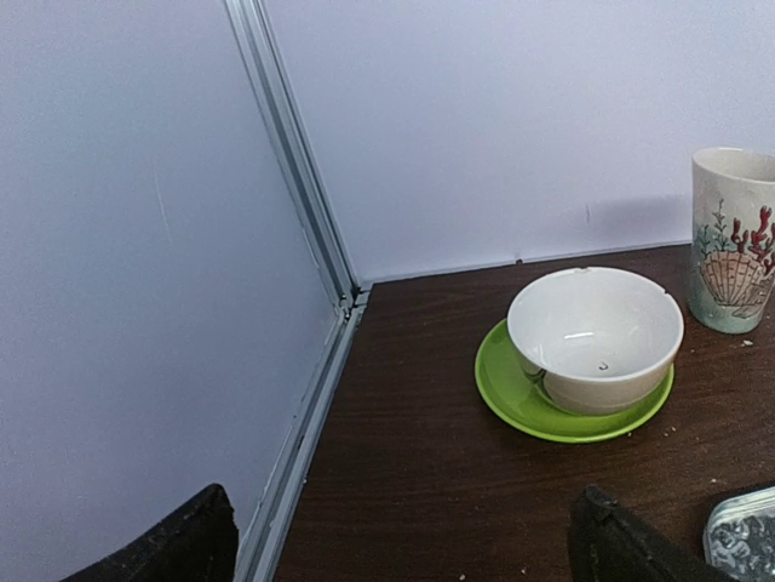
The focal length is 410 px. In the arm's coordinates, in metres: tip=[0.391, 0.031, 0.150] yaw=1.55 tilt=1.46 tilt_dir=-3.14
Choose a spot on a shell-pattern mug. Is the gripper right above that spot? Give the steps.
Shell-pattern mug: pixel (733, 221)
Spot straight below the gripper: below the picture
Offset right in the picture ≈ 0.239 m
Offset up in the picture ≈ 0.167 m
Picture right, in the arm's axes = (cos(yaw), sin(yaw)) = (cos(1.55), sin(1.55)) = (0.021, 1.000)
Picture up, in the arm's axes = (-sin(yaw), cos(yaw)) = (-1.000, 0.021)
Move = offset right × picture right + offset up × picture up = 0.239 × (0.021, 1.000) + 0.167 × (-1.000, 0.021) = (-0.162, 0.243) m
New position = tip + move = (0.391, 0.031) + (-0.162, 0.243) = (0.229, 0.274) m
Length of the move = √((-0.162)² + 0.243²) = 0.292 m
Lined up (within 0.02 m)? 0.292 ≥ 0.02, so no
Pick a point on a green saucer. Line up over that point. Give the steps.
Green saucer: pixel (506, 391)
Spot straight below the gripper: below the picture
Offset right in the picture ≈ 0.049 m
Offset up in the picture ≈ 0.156 m
Picture right, in the arm's axes = (cos(yaw), sin(yaw)) = (cos(1.55), sin(1.55)) = (0.021, 1.000)
Picture up, in the arm's axes = (-sin(yaw), cos(yaw)) = (-1.000, 0.021)
Move = offset right × picture right + offset up × picture up = 0.049 × (0.021, 1.000) + 0.156 × (-1.000, 0.021) = (-0.155, 0.052) m
New position = tip + move = (0.391, 0.031) + (-0.155, 0.052) = (0.236, 0.083) m
Length of the move = √((-0.155)² + 0.052²) = 0.163 m
Lined up before moving (within 0.02 m)? 0.163 ≥ 0.02, so no
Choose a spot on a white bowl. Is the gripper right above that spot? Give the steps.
White bowl: pixel (601, 327)
Spot straight below the gripper: below the picture
Offset right in the picture ≈ 0.131 m
Offset up in the picture ≈ 0.182 m
Picture right, in the arm's axes = (cos(yaw), sin(yaw)) = (cos(1.55), sin(1.55)) = (0.021, 1.000)
Picture up, in the arm's axes = (-sin(yaw), cos(yaw)) = (-1.000, 0.021)
Move = offset right × picture right + offset up × picture up = 0.131 × (0.021, 1.000) + 0.182 × (-1.000, 0.021) = (-0.179, 0.135) m
New position = tip + move = (0.391, 0.031) + (-0.179, 0.135) = (0.212, 0.166) m
Length of the move = √((-0.179)² + 0.135²) = 0.224 m
Lined up (within 0.02 m)? 0.224 ≥ 0.02, so no
